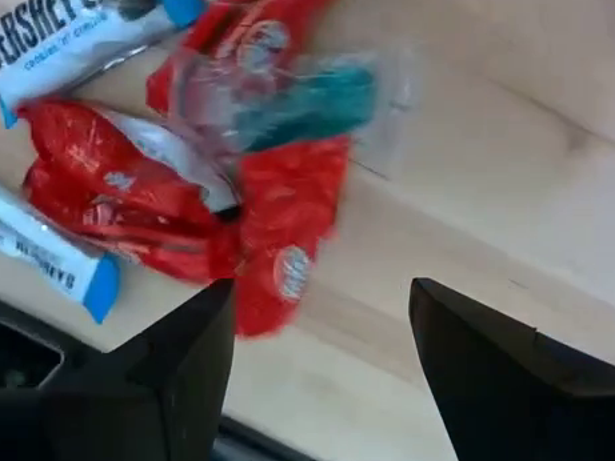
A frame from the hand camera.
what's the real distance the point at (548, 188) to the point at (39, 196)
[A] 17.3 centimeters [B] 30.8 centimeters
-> A
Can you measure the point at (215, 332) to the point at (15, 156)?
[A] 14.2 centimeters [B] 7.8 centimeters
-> A
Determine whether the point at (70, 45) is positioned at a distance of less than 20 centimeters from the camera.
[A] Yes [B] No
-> A
